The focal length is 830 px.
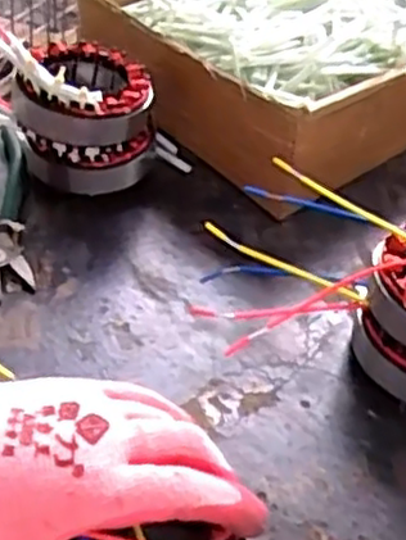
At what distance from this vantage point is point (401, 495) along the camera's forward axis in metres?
0.432

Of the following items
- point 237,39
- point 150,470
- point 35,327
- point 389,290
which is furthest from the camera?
point 237,39

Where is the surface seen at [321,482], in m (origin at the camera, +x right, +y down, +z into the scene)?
(0.061, 0.105, 0.433)

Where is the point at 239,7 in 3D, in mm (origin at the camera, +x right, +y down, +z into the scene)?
(27, -200, 613)

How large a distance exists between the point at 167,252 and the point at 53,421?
0.208 m

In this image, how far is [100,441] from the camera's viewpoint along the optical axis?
1.139 feet

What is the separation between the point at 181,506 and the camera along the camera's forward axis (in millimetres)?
350

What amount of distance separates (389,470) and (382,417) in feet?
0.103

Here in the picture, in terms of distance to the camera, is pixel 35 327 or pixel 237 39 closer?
pixel 35 327

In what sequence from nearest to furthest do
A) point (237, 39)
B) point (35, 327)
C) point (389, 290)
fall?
point (389, 290)
point (35, 327)
point (237, 39)

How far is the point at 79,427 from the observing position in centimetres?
34.8

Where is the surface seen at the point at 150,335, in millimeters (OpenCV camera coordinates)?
(-29, 36, 493)

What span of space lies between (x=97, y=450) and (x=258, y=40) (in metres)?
0.344

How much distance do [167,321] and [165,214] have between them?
0.311 ft

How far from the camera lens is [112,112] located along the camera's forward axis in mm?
514

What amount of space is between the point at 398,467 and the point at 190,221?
0.212 m

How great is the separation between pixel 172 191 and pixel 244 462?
0.219 metres

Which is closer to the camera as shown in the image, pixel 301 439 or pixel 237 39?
pixel 301 439

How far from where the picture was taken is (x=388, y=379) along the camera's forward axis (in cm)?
46.9

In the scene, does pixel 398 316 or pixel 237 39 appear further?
pixel 237 39

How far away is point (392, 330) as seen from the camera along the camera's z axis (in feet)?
1.451

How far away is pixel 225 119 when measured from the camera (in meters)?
0.559

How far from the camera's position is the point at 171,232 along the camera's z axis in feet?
1.815
